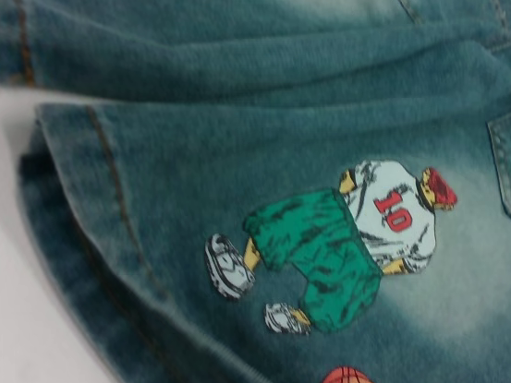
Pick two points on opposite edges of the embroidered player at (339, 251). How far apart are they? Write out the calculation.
Real span ≈ 5.5 cm
Edges: (313, 192), (365, 308)
Span in the image = √((365 - 313)² + (308 - 192)²) = 127 px
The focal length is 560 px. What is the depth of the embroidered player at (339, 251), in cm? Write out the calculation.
Depth = focal length × real span / span in the image = 560 × 5.5 / 127 = 24.3 cm
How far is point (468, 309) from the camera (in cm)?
27.6
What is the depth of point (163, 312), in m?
0.181
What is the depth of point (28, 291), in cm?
16.5
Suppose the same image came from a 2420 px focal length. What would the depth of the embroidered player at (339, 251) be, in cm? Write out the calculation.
Depth = focal length × real span / span in the image = 2420 × 5.5 / 127 = 104.8 cm
